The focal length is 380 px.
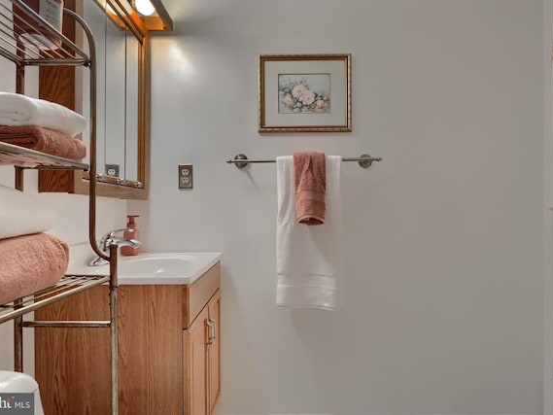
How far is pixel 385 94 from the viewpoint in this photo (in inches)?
73.5

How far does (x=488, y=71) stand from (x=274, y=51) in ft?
3.45

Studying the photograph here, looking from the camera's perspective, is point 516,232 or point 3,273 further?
point 516,232

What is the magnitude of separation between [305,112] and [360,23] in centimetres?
51

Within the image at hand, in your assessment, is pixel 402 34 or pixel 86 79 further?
pixel 402 34

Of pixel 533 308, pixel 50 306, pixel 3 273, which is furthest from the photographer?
pixel 533 308

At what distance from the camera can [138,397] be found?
122cm

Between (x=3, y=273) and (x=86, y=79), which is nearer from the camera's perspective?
(x=3, y=273)

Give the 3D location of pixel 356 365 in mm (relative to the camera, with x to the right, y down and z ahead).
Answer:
(389, 774, 1862)

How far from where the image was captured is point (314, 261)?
174 cm

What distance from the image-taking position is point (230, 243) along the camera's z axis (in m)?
1.89

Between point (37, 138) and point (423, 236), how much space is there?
165 cm

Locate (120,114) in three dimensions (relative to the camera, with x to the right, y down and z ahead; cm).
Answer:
(-67, -40, 165)

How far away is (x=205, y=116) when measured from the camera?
189 centimetres

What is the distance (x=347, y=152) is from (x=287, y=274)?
66 cm

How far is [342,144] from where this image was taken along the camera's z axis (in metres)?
1.87

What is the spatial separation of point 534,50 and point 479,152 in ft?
1.84

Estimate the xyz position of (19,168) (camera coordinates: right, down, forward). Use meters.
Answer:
(-0.69, -0.11, 1.04)

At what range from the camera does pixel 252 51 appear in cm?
188

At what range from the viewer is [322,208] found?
1.69m

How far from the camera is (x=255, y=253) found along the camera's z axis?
74.3 inches

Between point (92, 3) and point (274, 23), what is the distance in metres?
0.83

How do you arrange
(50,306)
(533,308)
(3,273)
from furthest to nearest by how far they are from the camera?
1. (533,308)
2. (50,306)
3. (3,273)
